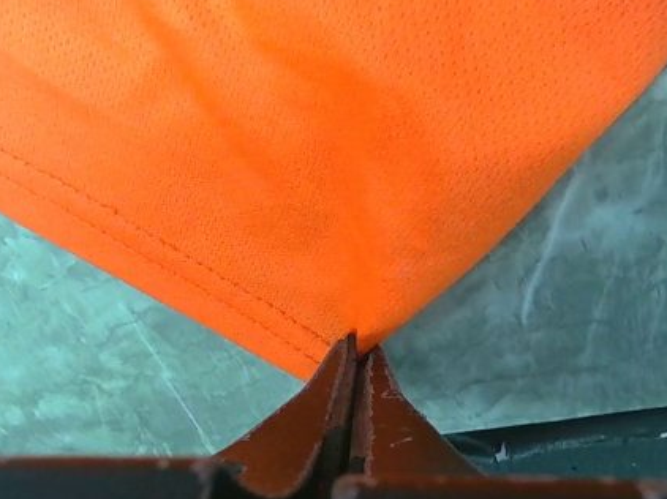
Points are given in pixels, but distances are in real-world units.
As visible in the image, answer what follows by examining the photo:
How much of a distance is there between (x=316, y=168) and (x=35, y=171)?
6.9cm

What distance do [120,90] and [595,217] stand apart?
10.0 centimetres

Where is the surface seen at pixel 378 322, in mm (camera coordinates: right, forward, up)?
(10, 139, -17)

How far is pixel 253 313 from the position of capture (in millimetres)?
152

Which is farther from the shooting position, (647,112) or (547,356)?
(547,356)

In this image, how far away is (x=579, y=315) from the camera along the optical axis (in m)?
0.128

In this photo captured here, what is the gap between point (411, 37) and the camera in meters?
0.108

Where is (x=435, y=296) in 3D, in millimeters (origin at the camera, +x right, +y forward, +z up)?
(23, 135, -10)

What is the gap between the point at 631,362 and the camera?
0.426ft

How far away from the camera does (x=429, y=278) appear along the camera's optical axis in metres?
0.130

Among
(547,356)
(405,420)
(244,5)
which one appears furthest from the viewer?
(547,356)

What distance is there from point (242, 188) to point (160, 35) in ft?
0.111

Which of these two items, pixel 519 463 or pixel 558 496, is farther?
pixel 519 463

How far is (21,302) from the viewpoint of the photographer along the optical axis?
181 mm

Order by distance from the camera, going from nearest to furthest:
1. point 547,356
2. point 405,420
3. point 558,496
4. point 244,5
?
1. point 558,496
2. point 405,420
3. point 244,5
4. point 547,356

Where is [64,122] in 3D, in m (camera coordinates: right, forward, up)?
(-0.059, 0.143, 0.028)

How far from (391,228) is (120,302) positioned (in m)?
0.083

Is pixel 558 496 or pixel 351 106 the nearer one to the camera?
pixel 558 496

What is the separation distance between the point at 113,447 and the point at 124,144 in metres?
0.112

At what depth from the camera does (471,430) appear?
6.03 inches

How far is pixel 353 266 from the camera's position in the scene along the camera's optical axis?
0.455ft

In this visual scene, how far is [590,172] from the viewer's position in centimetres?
11.3
